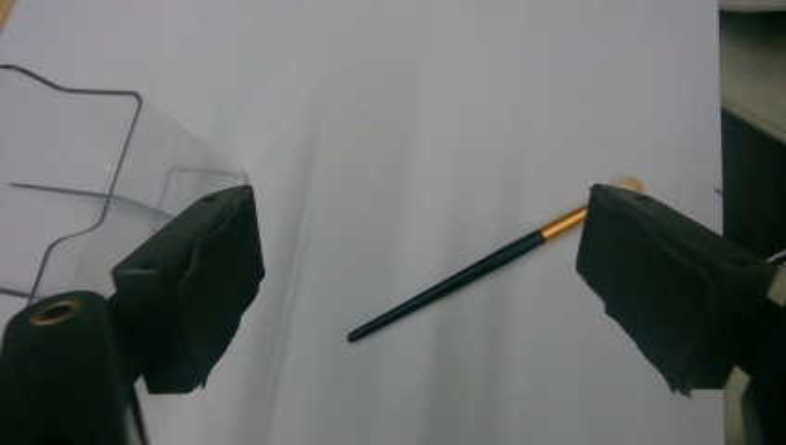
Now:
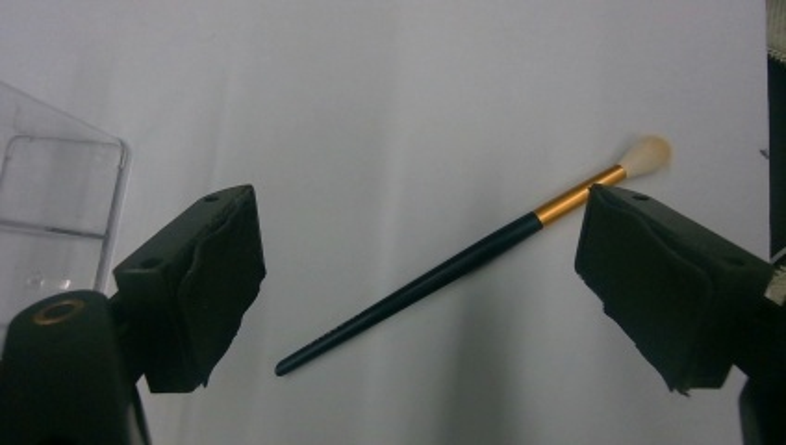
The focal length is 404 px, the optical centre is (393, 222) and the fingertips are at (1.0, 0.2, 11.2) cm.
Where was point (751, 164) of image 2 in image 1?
[708, 199]
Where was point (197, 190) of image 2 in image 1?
[293, 213]
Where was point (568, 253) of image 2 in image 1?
[569, 257]
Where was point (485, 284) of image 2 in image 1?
[501, 282]
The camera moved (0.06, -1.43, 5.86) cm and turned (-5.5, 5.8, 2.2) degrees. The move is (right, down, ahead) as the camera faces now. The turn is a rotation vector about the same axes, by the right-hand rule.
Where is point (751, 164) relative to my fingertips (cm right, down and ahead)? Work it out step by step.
Match in image 1: (708, 199)
Lens distortion: small
Corrected for the turn = (708, 199) rotated by (5.5, -5.8, -2.2) degrees = (648, 152)
Disparity in x = 648 - 751 = -103 px
Pixels from centre = 648 - 393 = 255 px
Depth = (focal length × move right - pixels from centre × move ahead) / disparity = (404 × 0.06 - 255 × 5.86) / (-103) = (24.24 - 1494.3) / (-103) = -1470.06 / (-103) = 14.3 cm
Right of the camera ≈ 12.9 cm
Down from the camera ≈ -2.1 cm
From the fingertips = (right, down, depth) - fingertips = (12.9, -2.1, 14.3) - (1.0, 0.2, 11.2) = (11.9, -2.3, 3.1) cm
Would closing now pinch that exact spot? no
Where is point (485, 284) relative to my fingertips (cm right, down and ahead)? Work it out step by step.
Match in image 1: (501, 282)
Lens distortion: small
Corrected for the turn = (501, 282) rotated by (5.5, -5.8, -2.2) degrees = (459, 239)
Disparity in y = 239 - 284 = -45 px
Pixels from centre = 239 - 222 = 17 px
Depth = (focal length × move down - pixels from centre × move ahead) / disparity = (404 × (-1.43) - 17 × 5.86) / (-45) = (-577.72 - 99.62) / (-45) = -677.34 / (-45) = 15.1 cm
Right of the camera = (x - centre x) × depth / focal length = (485 - 393) × 15.1 / 404 = 3.4 cm
Down from the camera = (y - centre y) × depth / focal length = (284 - 222) × 15.1 / 404 = 2.3 cm
From the fingertips = (right, down, depth) - fingertips = (3.4, 2.3, 15.1) - (1.0, 0.2, 11.2) = (2.4, 2.1, 3.9) cm
Would closing now pinch that exact spot? no
